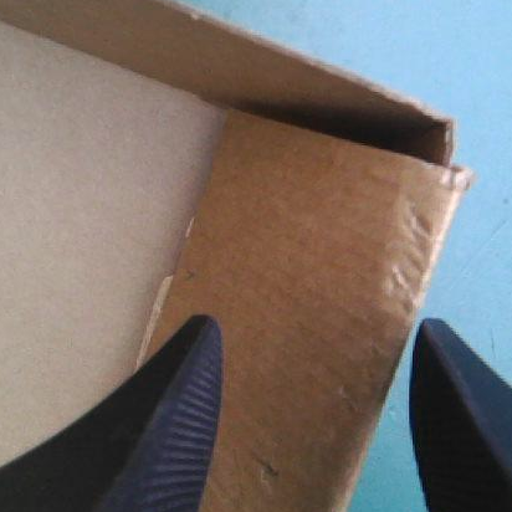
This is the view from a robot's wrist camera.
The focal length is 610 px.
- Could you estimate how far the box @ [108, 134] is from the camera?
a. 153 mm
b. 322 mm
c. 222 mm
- c.
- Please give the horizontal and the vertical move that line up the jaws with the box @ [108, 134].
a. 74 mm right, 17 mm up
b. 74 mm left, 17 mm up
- b.
